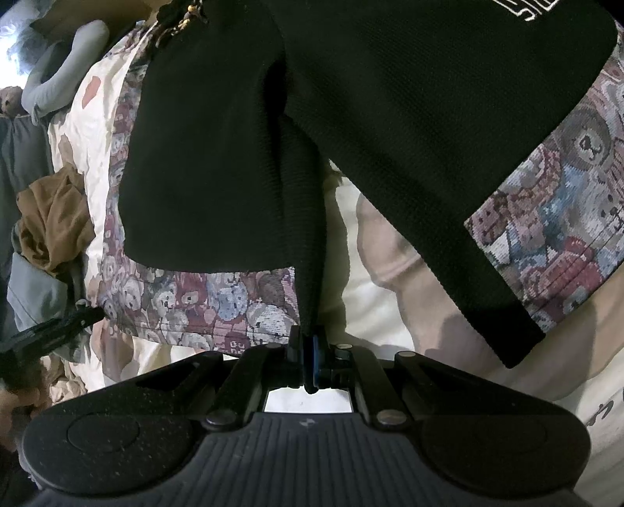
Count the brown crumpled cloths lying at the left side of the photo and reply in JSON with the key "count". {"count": 1}
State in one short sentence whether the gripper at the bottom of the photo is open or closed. The gripper is closed.
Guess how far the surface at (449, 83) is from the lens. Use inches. 4.9 in.
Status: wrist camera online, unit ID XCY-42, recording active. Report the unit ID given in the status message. XCY-42
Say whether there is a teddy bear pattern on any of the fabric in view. Yes, there is.
